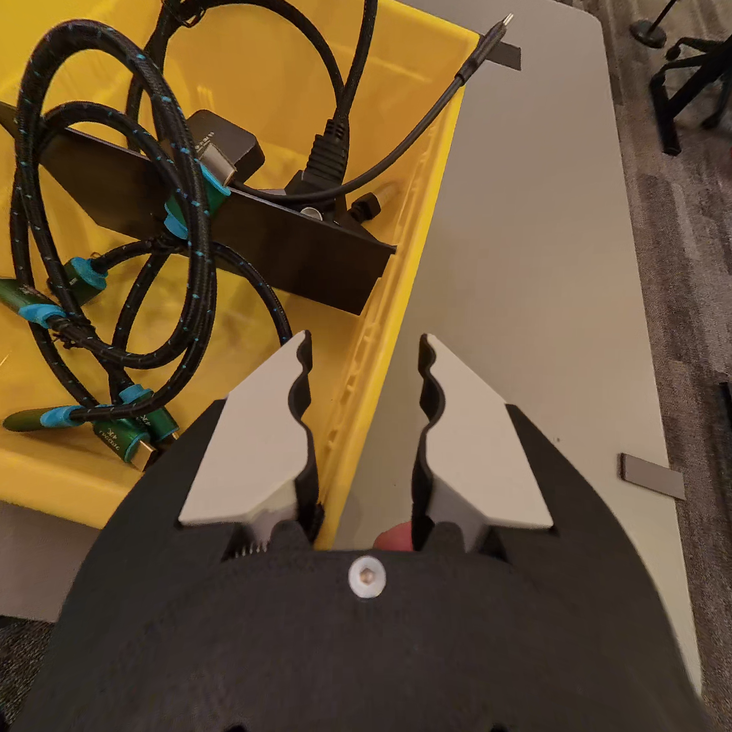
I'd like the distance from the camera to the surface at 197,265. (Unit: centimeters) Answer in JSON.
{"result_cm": 11.1}

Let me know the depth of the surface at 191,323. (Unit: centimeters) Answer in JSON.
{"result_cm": 11.6}

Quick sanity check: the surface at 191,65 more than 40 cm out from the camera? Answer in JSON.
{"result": false}

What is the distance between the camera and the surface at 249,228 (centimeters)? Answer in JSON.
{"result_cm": 15.9}

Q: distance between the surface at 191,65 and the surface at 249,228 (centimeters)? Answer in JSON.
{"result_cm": 15.3}

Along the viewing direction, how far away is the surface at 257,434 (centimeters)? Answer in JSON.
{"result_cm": 8.0}

